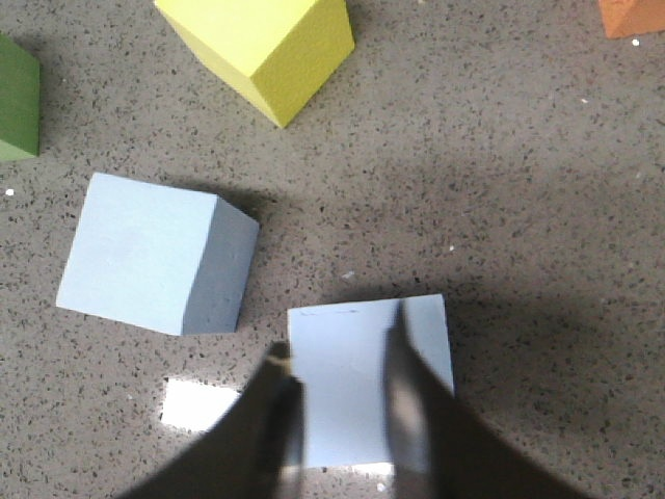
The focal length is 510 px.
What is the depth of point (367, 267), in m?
0.258
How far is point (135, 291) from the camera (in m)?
0.210
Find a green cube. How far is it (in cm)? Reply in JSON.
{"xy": [19, 68], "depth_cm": 28.8}
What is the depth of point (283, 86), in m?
0.247
